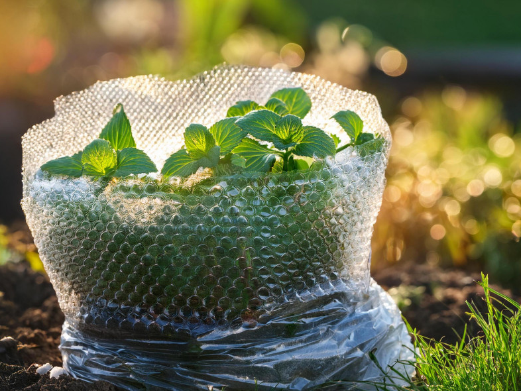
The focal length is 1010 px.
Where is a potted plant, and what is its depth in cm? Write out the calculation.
Pixel: (212, 229)
Edge pixels: (45, 263), (379, 196)
Size in pixels = sqrt((379 - 45)**2 + (263 - 196)**2) = 341 px
Real size ~ 25.9 cm
Depth = focal length * real size / size in pixels = 1010 * 25.9 / 341 = 76.7 cm
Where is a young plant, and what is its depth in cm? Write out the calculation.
Pixel: (106, 154)
Edge pixels: (43, 170), (135, 145)
Size in pixels = sqrt((135 - 43)**2 + (170 - 145)**2) = 95 px
Real size ~ 7.3 cm
Depth = focal length * real size / size in pixels = 1010 * 7.3 / 95 = 77.6 cm
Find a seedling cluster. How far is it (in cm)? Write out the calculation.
Pixel: (222, 143)
Edge pixels: (41, 168), (380, 138)
Size in pixels = sqrt((380 - 41)**2 + (168 - 138)**2) = 340 px
Real size ~ 25.9 cm
Depth = focal length * real size / size in pixels = 1010 * 25.9 / 340 = 76.9 cm
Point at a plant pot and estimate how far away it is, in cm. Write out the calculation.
Pixel: (211, 245)
Edge pixels: (25, 192), (392, 303)
Size in pixels = sqrt((392 - 25)**2 + (303 - 192)**2) = 383 px
Real size ~ 29.4 cm
Depth = focal length * real size / size in pixels = 1010 * 29.4 / 383 = 77.5 cm
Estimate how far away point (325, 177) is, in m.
0.766
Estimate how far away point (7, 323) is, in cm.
91.6
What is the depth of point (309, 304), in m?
0.779
